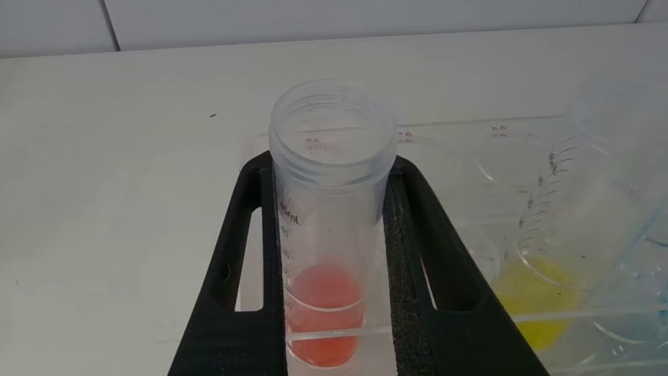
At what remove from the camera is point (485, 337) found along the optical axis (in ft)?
0.25

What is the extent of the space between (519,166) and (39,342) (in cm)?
26.5

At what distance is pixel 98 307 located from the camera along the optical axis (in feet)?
0.68

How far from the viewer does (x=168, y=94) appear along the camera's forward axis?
0.30 metres

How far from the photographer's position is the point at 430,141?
0.29 metres

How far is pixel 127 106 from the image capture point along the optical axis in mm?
294

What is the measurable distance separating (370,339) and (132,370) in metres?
0.10

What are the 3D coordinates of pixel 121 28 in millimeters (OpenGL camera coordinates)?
(-154, 116, -320)

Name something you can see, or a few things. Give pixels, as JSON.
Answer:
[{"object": "clear rack", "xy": [618, 360]}]

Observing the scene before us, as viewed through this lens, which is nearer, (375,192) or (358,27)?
(375,192)

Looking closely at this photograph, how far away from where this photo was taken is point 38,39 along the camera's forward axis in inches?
12.46

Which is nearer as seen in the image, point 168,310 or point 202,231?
point 168,310

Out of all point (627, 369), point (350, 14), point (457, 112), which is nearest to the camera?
point (627, 369)

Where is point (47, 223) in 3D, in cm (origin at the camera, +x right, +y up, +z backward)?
(-15.3, -1.9, -23.3)

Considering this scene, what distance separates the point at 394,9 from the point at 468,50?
0.06 m

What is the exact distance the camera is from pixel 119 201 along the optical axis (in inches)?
9.67

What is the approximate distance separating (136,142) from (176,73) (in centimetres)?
7.0

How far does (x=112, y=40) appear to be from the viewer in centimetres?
32.8
